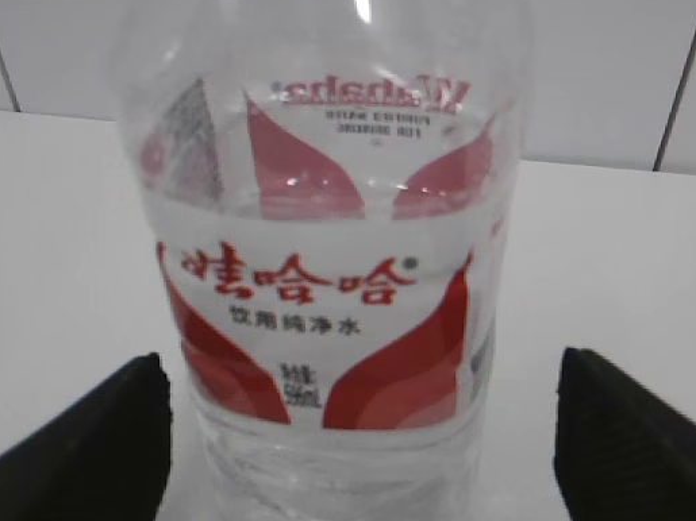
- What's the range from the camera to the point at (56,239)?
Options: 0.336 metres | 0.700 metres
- 0.336 metres
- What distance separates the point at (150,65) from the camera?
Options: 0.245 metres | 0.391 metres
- 0.391 metres
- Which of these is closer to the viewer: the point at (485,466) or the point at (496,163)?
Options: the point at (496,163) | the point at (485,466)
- the point at (485,466)
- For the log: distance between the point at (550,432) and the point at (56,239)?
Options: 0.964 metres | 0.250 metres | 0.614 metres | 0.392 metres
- 0.250 metres
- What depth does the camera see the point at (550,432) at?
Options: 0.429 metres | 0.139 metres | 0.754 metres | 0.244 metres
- 0.244 metres
